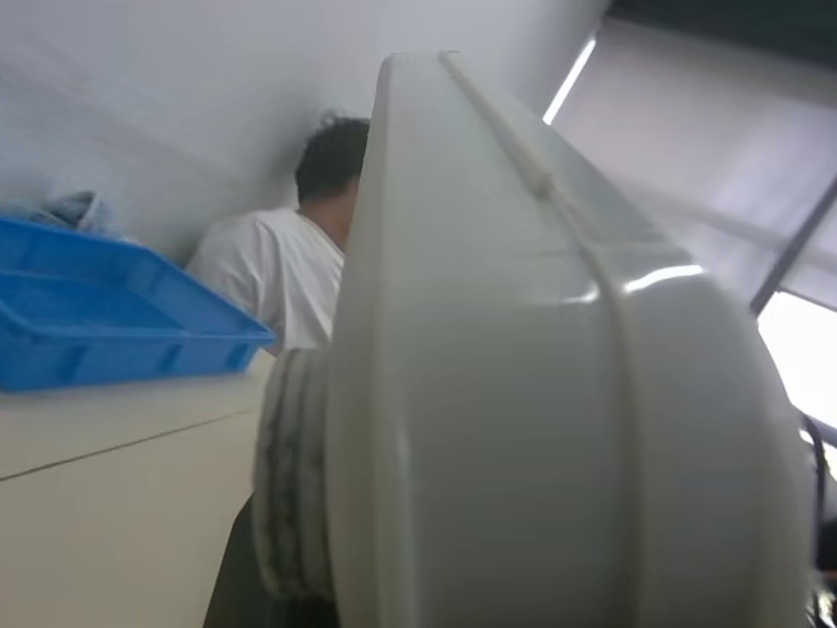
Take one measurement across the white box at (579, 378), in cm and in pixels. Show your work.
Physical size ≈ 4.3 cm
Endpoints: (328, 378), (779, 378)
Apparent size = 779 - 328 = 451 px
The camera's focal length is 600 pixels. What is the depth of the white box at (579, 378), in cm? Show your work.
Distance from the camera = focal length * physical size / apparent size = 600 * 4.3 / 451 = 5.7 cm
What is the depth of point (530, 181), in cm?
7.8
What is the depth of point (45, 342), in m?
0.438
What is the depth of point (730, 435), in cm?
5.3
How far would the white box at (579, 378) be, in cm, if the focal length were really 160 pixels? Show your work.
Distance from the camera = focal length * physical size / apparent size = 160 * 4.3 / 451 = 1.5 cm
